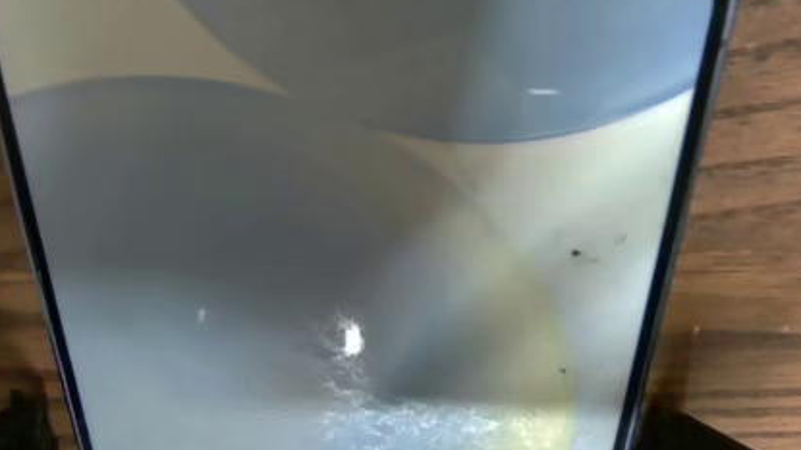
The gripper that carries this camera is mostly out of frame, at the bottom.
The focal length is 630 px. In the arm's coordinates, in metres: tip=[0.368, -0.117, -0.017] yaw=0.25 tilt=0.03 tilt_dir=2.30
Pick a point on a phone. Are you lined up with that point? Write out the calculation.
Phone: pixel (352, 105)
Going straight down, the gripper lands at: (345, 437)
Gap right in the image ~ 0.000 m
Gap up in the image ~ 0.054 m
Image right, in the arm's axes = (cos(yaw), sin(yaw)) = (cos(0.25), sin(0.25)) = (0.969, 0.247)
Image up, in the arm's axes = (-sin(yaw), cos(yaw)) = (-0.247, 0.969)
Move = gap right * image right + gap up * image up = 0.000 * (0.969, 0.247) + 0.054 * (-0.247, 0.969) = (-0.013, 0.052) m
Target = tip + move = (0.368, -0.117) + (-0.013, 0.052) = (0.355, -0.065) m
Length of the move = sqrt((-0.013)**2 + 0.052**2) = 0.054 m
Lined up (within 0.02 m)? 0.054 >= 0.02, so no
